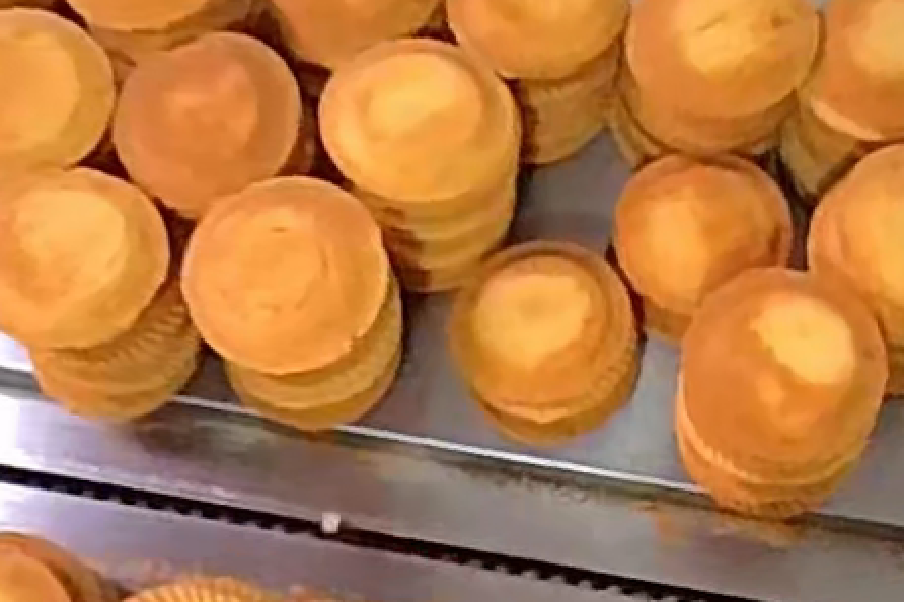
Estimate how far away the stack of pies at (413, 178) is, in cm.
52.3
